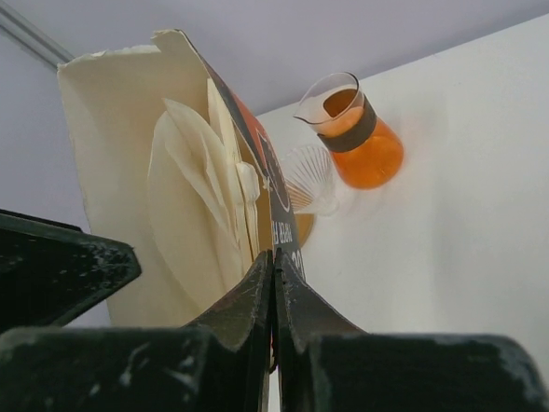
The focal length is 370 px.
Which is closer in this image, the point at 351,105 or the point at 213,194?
the point at 213,194

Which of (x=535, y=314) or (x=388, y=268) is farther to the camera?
(x=388, y=268)

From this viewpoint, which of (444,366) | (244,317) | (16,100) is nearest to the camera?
(444,366)

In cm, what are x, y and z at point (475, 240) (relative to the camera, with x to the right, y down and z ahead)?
(20.4, 3.5, 36.2)

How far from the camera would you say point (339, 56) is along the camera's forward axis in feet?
1.842

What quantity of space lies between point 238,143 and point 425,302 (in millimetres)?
293

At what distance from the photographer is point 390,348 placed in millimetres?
32

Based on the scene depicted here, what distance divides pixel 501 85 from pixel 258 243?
0.421 meters

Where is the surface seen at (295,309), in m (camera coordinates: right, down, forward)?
(0.005, 0.025, 0.086)

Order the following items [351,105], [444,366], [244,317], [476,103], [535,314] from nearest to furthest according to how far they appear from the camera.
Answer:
[444,366] → [244,317] → [535,314] → [351,105] → [476,103]

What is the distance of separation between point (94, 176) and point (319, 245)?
350 millimetres

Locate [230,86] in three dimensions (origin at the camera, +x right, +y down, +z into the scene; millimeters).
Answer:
(-77, -212, 650)

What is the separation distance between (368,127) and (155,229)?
306 mm

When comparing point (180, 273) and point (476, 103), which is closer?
point (180, 273)

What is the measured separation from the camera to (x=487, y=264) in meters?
0.346

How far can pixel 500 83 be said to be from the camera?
43.0 cm

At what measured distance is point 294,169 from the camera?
1.583 ft

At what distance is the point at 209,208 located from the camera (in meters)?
0.168

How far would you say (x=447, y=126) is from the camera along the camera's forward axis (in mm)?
444

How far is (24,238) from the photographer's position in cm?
10.6

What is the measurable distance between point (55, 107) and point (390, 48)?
0.557 m

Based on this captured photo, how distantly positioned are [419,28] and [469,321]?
0.393 m

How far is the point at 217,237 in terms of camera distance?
17.3 cm
